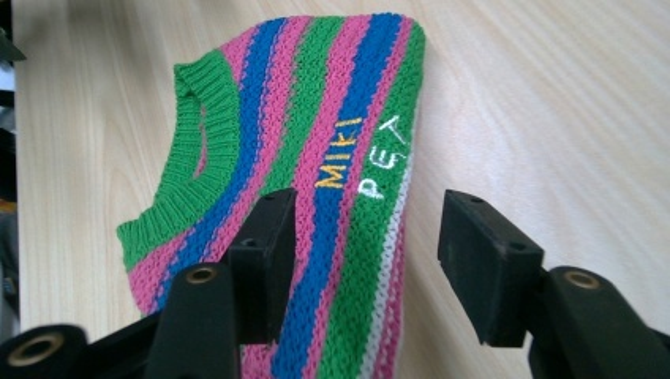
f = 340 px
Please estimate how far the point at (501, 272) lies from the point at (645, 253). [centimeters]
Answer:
9.9 centimeters
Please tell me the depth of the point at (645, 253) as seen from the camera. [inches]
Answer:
4.9 inches
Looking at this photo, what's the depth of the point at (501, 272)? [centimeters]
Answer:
6.8 centimeters
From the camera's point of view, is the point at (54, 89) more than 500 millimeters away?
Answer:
nope
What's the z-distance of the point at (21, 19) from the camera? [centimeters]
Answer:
28.5 centimeters
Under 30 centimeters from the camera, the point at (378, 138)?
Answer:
yep
